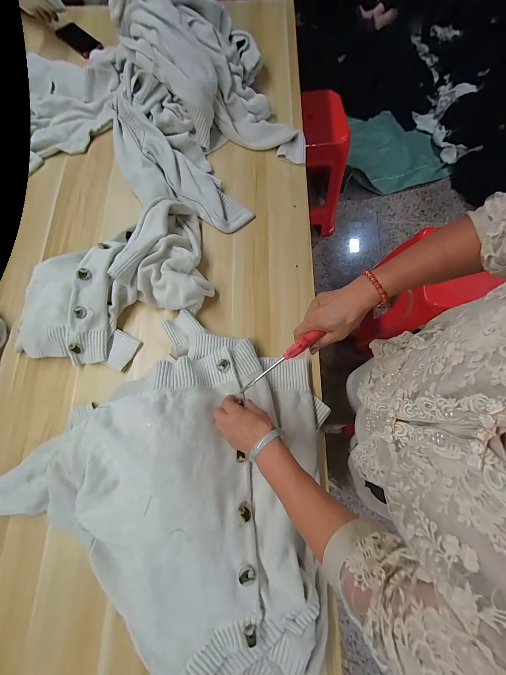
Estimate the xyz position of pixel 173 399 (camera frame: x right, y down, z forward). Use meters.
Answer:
(-0.142, 0.110, 0.466)

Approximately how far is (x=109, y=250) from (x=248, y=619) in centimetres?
73.0

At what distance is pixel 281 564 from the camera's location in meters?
0.417

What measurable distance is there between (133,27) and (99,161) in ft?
1.061

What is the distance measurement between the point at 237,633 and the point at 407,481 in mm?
365

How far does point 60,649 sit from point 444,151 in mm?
2520

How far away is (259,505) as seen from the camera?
444mm

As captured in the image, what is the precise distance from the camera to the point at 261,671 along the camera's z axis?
0.412m

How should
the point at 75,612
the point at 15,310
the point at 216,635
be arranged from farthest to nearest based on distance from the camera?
1. the point at 15,310
2. the point at 75,612
3. the point at 216,635

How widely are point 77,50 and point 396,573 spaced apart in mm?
1525

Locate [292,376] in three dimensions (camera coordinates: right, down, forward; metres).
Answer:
(0.083, 0.084, 0.553)

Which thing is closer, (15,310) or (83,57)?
(15,310)

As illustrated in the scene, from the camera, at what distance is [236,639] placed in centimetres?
39.4

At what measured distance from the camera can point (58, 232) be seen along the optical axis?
71.6cm

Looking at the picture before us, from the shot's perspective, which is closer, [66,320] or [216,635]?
[216,635]

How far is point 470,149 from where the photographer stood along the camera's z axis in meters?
1.505

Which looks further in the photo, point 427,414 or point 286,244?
point 286,244

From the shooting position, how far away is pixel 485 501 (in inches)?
7.35

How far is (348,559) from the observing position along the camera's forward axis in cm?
28.8

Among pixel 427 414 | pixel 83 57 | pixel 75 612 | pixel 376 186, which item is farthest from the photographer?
pixel 376 186

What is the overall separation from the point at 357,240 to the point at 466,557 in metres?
1.499

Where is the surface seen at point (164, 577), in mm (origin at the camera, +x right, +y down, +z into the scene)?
(-136, 368, 400)

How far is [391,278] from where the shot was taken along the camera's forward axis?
366 mm
